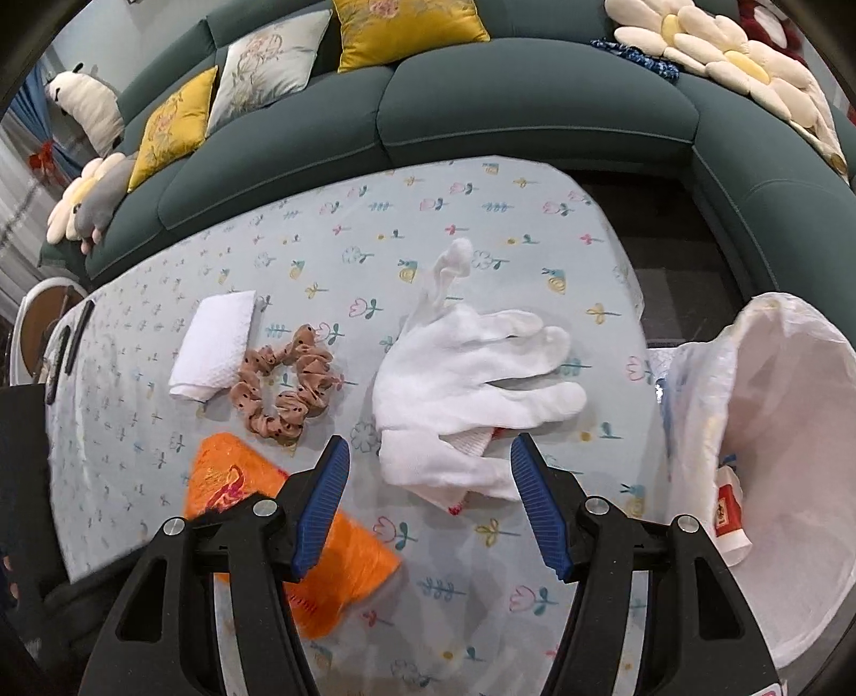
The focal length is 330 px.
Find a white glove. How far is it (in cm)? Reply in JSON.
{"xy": [432, 385], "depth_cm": 15.9}
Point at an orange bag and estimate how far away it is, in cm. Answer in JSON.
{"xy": [354, 564], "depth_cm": 12.8}
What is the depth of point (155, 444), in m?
0.208
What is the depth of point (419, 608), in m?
0.132
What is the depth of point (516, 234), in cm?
21.5
